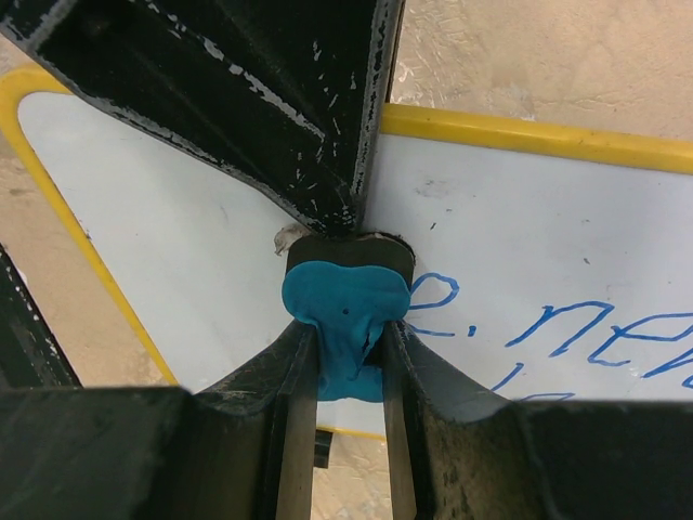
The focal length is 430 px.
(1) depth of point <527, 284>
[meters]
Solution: Somewhere near 0.134m.
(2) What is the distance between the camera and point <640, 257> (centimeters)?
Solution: Depth: 11.9cm.
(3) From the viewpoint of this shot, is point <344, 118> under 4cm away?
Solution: nope
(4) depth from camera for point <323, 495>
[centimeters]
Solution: That's 28.7cm.
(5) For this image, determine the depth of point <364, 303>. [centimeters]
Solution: Roughly 12.0cm from the viewpoint.
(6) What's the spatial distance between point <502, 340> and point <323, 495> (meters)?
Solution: About 0.197m, straight-line.
